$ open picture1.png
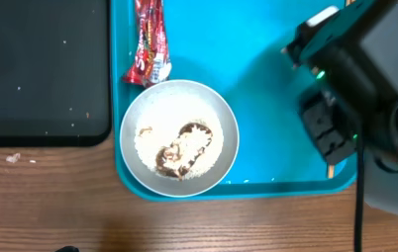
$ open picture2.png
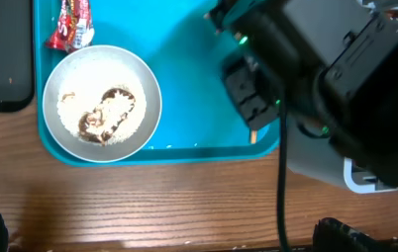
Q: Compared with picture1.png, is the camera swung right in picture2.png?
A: yes
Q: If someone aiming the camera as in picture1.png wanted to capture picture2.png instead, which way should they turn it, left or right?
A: right
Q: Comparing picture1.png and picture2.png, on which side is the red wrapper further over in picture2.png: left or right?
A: left
